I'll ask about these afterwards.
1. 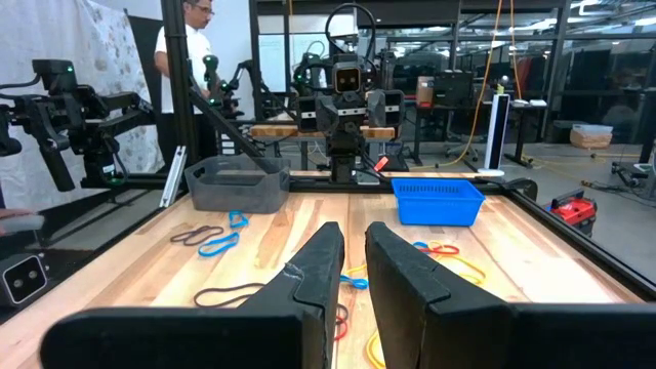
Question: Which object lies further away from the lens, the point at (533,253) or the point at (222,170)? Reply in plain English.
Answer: Of the point at (533,253) and the point at (222,170), the camera is farther from the point at (222,170).

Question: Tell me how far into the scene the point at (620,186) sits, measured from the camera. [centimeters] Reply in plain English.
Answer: From the lens, the point at (620,186) is about 326.5 centimetres away.

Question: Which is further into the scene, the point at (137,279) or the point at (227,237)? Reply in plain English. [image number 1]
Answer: Depth comparison of the point at (137,279) and the point at (227,237): the farther is the point at (227,237).

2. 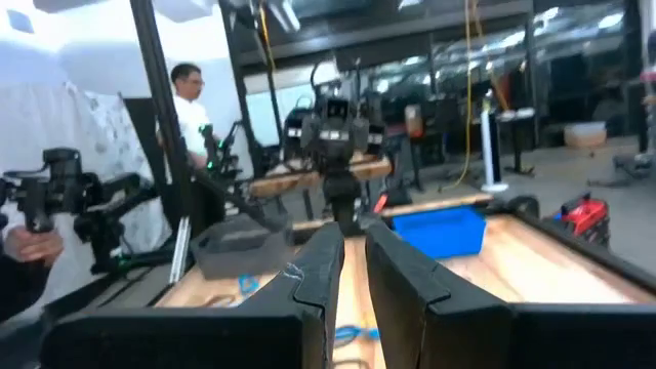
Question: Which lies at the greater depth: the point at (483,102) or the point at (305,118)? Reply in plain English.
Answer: Between the point at (483,102) and the point at (305,118), the greater distance from the camera belongs to the point at (483,102).

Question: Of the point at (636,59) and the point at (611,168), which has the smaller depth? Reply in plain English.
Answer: Comparing the point at (636,59) with the point at (611,168), the nearer to the camera is the point at (611,168).

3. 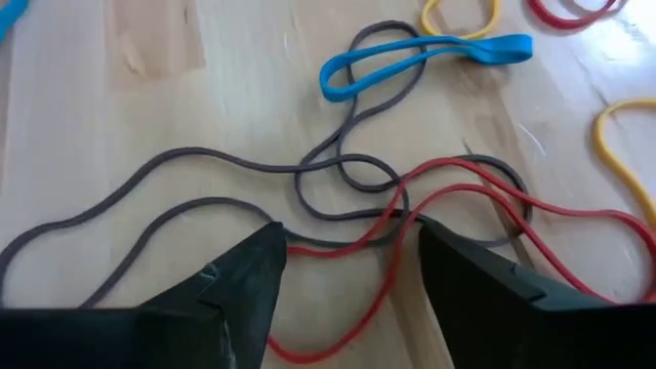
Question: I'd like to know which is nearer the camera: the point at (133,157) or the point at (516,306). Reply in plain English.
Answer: Of the point at (133,157) and the point at (516,306), the lower depth value goes to the point at (516,306).

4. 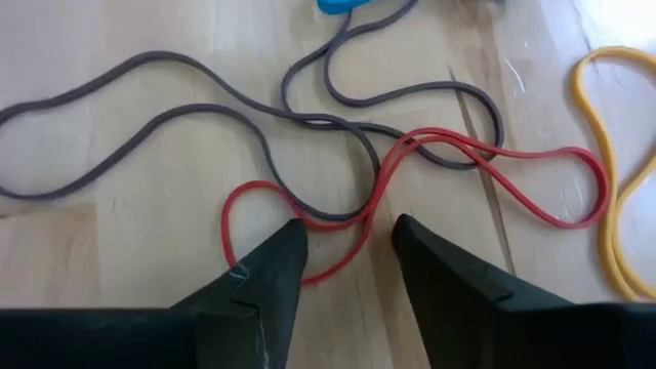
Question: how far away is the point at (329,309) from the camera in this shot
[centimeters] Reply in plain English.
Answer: The point at (329,309) is at a depth of 10.6 centimetres.

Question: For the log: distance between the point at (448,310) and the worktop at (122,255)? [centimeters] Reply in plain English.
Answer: As the crow flies, the point at (448,310) to the worktop at (122,255) is 10.1 centimetres.

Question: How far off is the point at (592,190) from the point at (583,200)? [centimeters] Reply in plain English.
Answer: The distance separating the point at (583,200) and the point at (592,190) is roughly 0.5 centimetres.

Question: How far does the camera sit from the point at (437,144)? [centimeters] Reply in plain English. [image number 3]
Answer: Measured from the camera, the point at (437,144) is 12.2 centimetres away.

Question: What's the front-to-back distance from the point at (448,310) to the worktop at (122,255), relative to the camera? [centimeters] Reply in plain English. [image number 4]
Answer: The camera's distance to the worktop at (122,255) is greater than its distance to the point at (448,310) by 3.4 centimetres.

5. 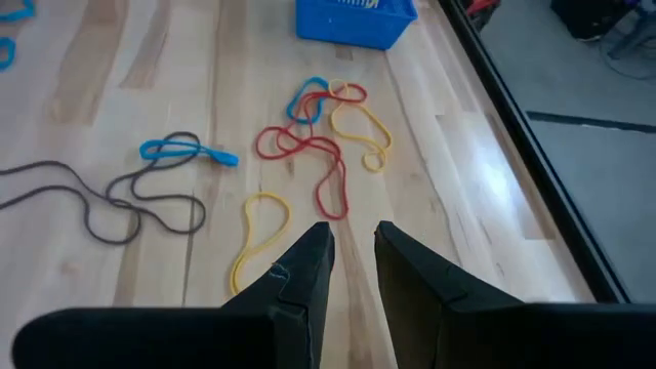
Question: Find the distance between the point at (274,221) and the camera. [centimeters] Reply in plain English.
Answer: The distance from the camera to the point at (274,221) is 27.9 centimetres.

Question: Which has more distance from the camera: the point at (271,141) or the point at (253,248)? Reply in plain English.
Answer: Of the point at (253,248) and the point at (271,141), the one sitting further away is the point at (271,141).

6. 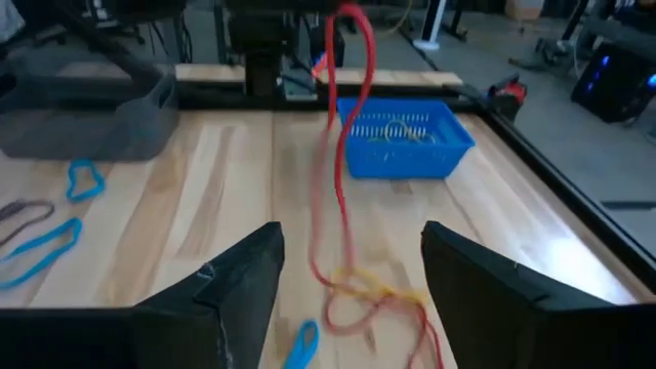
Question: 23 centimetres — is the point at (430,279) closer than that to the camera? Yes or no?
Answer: yes

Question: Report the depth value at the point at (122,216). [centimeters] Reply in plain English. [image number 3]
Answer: The range from the camera to the point at (122,216) is 12.1 centimetres.

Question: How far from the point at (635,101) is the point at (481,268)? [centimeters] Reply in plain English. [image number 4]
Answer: Straight-line distance, the point at (481,268) to the point at (635,101): 10.6 centimetres.

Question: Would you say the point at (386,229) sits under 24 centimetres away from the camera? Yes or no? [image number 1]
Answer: yes

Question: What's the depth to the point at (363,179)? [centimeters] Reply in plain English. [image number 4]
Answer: Relative to the camera, the point at (363,179) sits at a depth of 11.5 centimetres.

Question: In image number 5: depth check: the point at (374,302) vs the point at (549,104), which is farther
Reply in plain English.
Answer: Given the point at (374,302) and the point at (549,104), the farther one from the lens is the point at (549,104).

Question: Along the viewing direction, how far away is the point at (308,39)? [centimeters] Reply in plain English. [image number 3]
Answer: Measured from the camera, the point at (308,39) is 14.3 centimetres away.

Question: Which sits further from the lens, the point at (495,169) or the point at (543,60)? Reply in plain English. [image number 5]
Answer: Of the point at (543,60) and the point at (495,169), the camera is farther from the point at (543,60).

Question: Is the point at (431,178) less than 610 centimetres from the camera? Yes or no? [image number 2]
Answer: yes

